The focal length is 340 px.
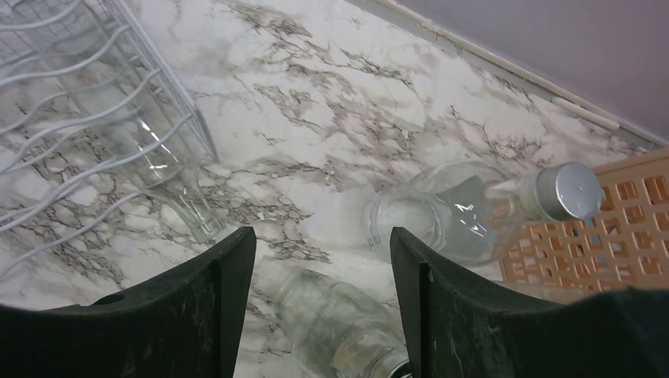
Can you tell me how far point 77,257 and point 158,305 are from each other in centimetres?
33.1

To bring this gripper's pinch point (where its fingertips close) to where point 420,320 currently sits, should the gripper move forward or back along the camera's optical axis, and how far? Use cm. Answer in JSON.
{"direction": "back", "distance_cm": 5.2}

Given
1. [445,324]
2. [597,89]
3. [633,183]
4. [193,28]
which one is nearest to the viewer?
[445,324]

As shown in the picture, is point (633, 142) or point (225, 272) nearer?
point (225, 272)

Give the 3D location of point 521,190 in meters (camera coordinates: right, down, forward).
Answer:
(0.113, -0.001, 0.208)

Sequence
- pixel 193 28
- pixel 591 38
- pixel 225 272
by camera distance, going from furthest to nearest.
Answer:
pixel 591 38 → pixel 193 28 → pixel 225 272

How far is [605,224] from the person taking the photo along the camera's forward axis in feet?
0.98

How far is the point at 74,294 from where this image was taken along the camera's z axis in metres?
0.32

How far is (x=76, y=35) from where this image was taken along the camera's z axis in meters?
0.36

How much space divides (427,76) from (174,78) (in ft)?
1.10

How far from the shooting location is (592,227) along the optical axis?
0.31 metres

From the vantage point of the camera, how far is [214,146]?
34.4cm

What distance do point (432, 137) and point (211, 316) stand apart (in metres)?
0.40

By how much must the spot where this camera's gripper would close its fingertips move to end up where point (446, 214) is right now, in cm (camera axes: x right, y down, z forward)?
(9.1, -0.1, 11.7)

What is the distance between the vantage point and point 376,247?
38.7 cm

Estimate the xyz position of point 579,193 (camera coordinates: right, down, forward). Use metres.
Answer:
(0.133, 0.001, 0.186)

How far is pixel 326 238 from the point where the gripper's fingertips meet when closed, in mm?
237

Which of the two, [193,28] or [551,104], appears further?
[551,104]

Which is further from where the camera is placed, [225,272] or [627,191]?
[627,191]

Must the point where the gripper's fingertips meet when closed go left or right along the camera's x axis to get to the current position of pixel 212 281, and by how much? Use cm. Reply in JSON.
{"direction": "left", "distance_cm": 3.0}

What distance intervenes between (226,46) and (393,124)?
22.0 cm

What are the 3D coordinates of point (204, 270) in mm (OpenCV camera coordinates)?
(-37, 22, 95)

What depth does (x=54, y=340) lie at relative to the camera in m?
0.05

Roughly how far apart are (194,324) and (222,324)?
22 millimetres

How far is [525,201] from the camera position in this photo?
0.20 meters

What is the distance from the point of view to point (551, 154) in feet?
1.59

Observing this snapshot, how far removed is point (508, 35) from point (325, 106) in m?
0.28
